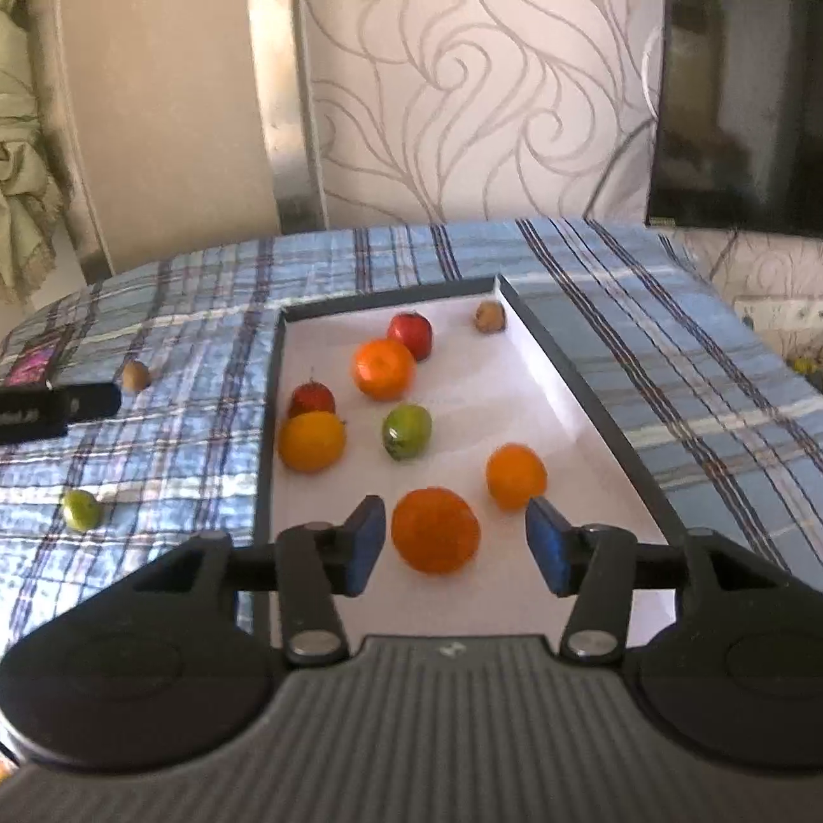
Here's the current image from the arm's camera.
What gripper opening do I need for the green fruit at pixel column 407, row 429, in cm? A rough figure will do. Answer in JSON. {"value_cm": 3}
